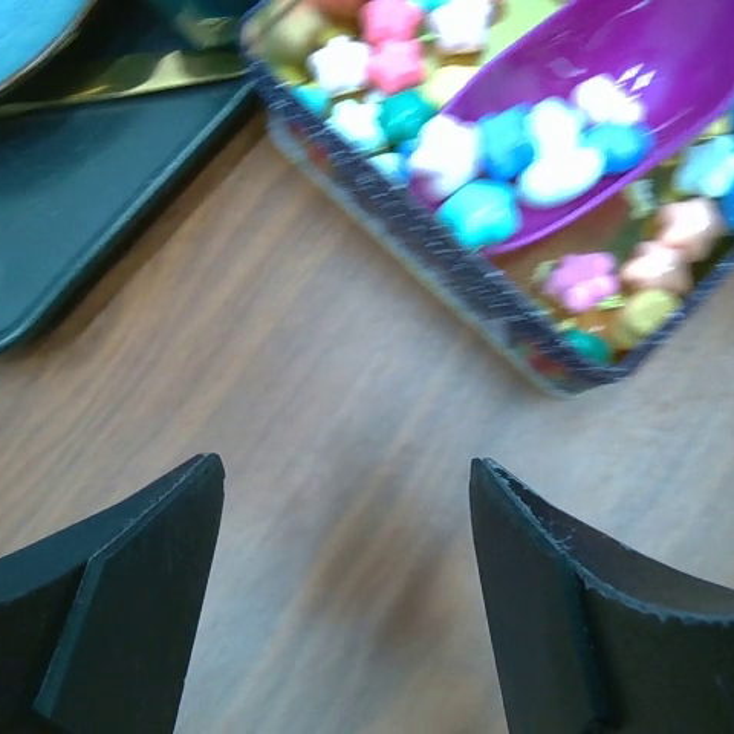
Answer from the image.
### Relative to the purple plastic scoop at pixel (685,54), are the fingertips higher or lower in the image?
In the image, the fingertips appear lower than the purple plastic scoop at pixel (685,54).

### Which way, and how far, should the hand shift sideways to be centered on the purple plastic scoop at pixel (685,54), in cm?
It's 11.0 cm right.

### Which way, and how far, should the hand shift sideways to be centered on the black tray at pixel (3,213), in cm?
It's 14.8 cm left.

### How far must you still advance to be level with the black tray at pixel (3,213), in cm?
Estimated 13.5 cm.

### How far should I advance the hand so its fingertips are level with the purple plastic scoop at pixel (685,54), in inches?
About 5.0 in, forward only.

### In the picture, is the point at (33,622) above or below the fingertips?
In the picture, the point at (33,622) is below the fingertips.

